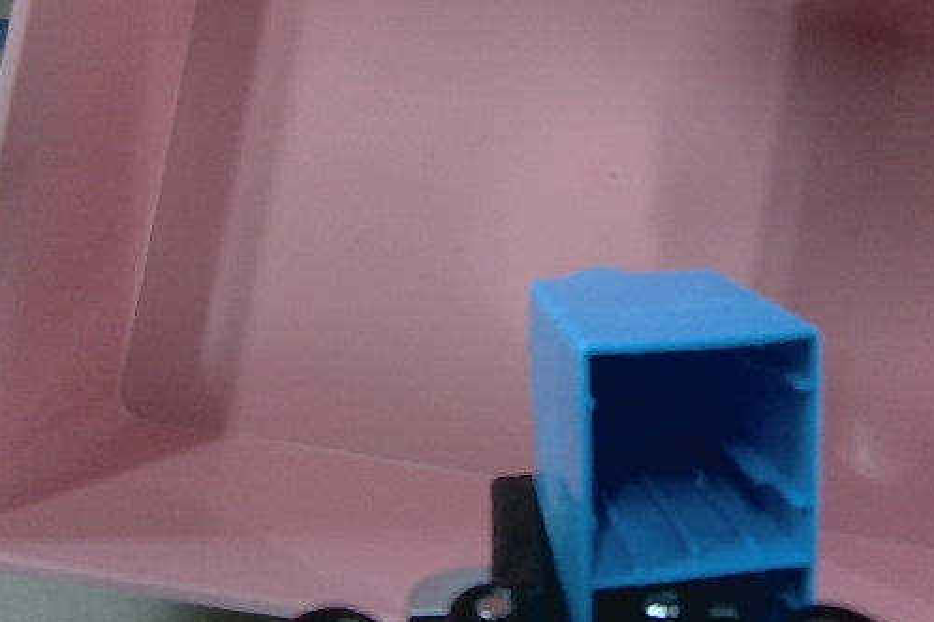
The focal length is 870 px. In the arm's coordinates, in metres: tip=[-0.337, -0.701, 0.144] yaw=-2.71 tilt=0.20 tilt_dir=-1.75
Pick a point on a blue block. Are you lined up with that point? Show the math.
Blue block: at (675, 384)
Going straight down, the gripper lands at: (566, 526)
Error right in the image ≈ 0.020 m
Error up in the image ≈ 0.025 m
Image right, in the arm's axes = (cos(yaw), sin(yaw)) = (cos(-2.71), sin(-2.71)) = (-0.908, -0.418)
Image up, in the arm's axes = (-sin(yaw), cos(yaw)) = (0.418, -0.908)
Move = error right · image right + error up · image up = 0.020 · (-0.908, -0.418) + 0.025 · (0.418, -0.908) = (-0.008, -0.031) m
Goal = tip + move = (-0.337, -0.701) + (-0.008, -0.031) = (-0.345, -0.732) m
Length of the move = √((-0.008)² + (-0.031)²) = 0.032 m
Lined up (within 0.02 m)? 0.032 ≥ 0.02, so no
